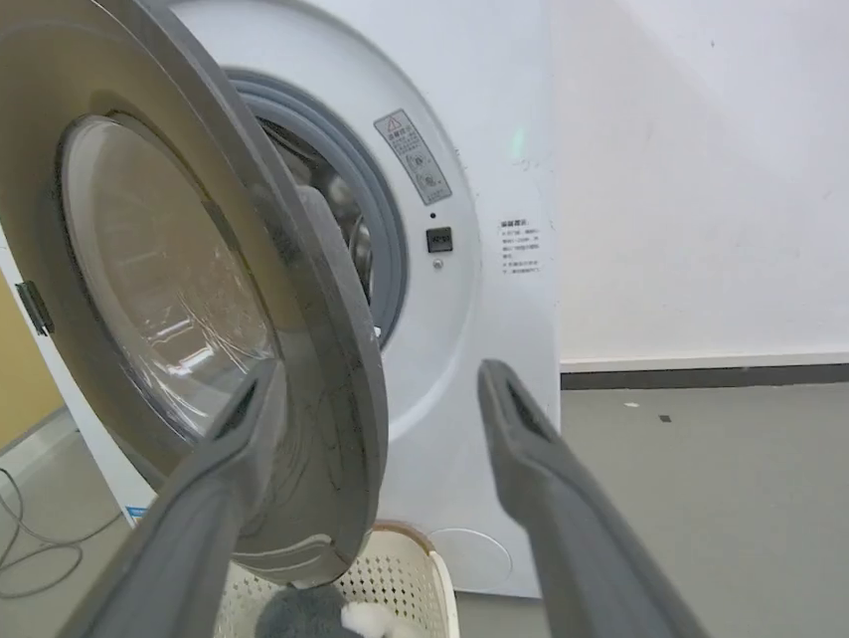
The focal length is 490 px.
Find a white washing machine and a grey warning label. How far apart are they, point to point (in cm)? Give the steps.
White washing machine: at (424, 182), depth: about 41.1 cm
Grey warning label: at (397, 129), depth: about 39.6 cm
Offset in the image plane: about 4.5 cm
Depth offset = 41.1 - 39.6 = 1.5 cm
Total distance = sqrt(offset in the image plane^2 + depth offset^2) = sqrt(4.5^2 + 1.5^2) = 4.7 cm
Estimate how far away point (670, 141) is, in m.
0.752
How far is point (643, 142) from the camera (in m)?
0.762
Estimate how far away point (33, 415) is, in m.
1.119
